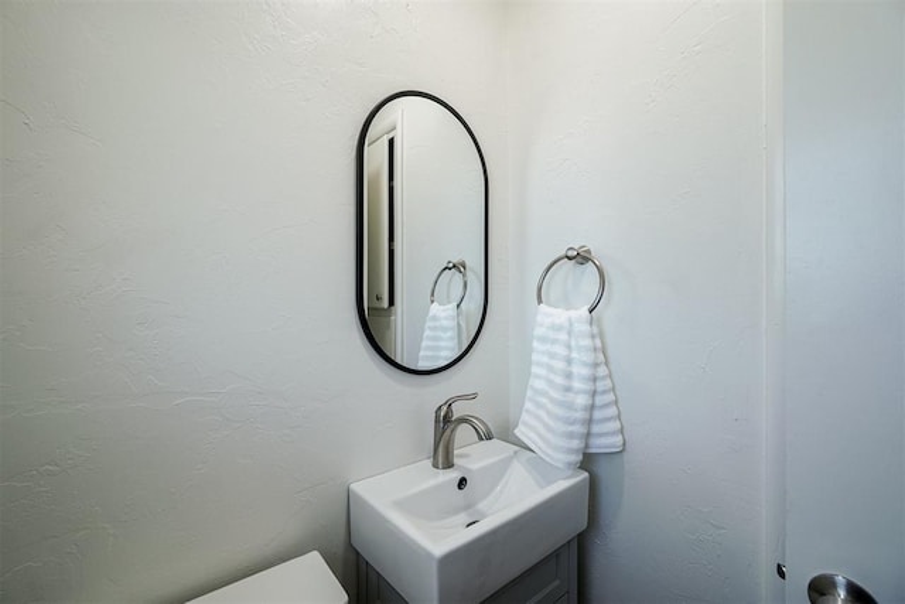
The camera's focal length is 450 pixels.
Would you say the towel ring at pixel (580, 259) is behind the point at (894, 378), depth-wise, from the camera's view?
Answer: Yes.
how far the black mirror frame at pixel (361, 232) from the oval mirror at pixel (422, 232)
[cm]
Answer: 17.9
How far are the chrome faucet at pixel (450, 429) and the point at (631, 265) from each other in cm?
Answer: 60.0
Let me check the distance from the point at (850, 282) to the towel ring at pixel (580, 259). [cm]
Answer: 64.6
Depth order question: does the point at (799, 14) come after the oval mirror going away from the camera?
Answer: No.
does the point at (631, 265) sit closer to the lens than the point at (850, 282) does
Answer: No.
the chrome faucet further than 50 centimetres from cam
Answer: Yes.
